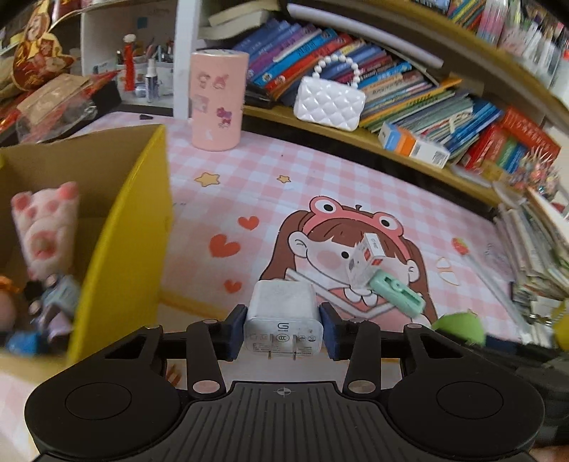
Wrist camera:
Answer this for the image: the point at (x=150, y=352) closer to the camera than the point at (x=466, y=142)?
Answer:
yes
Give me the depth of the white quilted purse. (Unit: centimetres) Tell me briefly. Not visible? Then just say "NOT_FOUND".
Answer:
Its depth is about 43.0cm.
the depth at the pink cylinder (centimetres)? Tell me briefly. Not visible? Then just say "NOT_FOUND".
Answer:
It's roughly 34.4cm from the lens.
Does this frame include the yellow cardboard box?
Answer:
yes
